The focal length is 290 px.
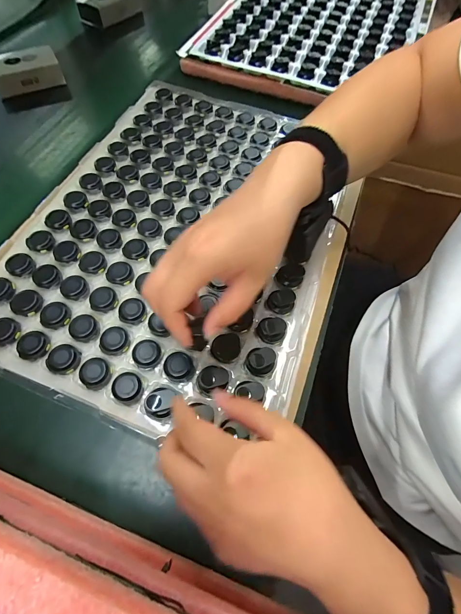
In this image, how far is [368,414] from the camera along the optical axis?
1.096 ft

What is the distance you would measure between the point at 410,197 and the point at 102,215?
0.595 m

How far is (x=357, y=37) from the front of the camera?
0.576 m

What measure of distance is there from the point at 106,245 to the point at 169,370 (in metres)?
0.176

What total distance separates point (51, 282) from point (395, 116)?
0.374 meters

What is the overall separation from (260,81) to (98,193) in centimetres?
34.9

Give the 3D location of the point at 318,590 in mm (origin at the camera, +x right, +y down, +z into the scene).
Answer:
(48, 161, 165)

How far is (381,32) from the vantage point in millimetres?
588

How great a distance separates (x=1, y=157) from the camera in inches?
18.44

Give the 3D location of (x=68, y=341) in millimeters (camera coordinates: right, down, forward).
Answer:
(-169, 36, 286)

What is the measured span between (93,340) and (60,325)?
3.9 centimetres

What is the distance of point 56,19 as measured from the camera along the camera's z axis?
676 millimetres

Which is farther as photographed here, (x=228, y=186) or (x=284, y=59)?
(x=284, y=59)

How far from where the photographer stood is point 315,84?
0.510 metres

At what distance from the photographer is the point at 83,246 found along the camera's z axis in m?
0.342

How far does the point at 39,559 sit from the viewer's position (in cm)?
11.7

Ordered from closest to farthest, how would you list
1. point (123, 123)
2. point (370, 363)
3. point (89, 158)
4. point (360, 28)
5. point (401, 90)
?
point (401, 90)
point (370, 363)
point (89, 158)
point (123, 123)
point (360, 28)

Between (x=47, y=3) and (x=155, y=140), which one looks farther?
(x=47, y=3)

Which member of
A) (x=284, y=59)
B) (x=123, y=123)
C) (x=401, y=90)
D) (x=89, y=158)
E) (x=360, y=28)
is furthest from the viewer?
(x=360, y=28)

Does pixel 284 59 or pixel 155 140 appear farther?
pixel 284 59

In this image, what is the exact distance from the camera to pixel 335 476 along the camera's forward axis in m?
0.180

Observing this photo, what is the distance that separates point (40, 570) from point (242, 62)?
2.213ft

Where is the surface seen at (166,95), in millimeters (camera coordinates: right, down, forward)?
(-112, -351, 491)
